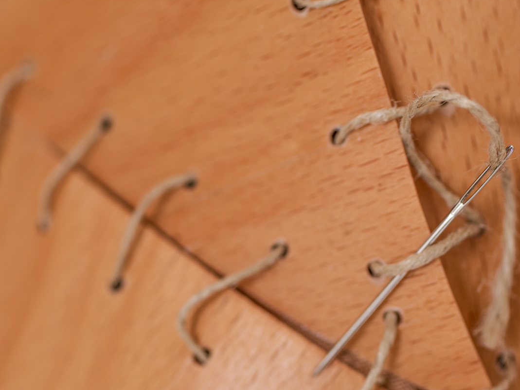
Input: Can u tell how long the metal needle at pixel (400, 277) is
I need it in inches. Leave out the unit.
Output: 2.3
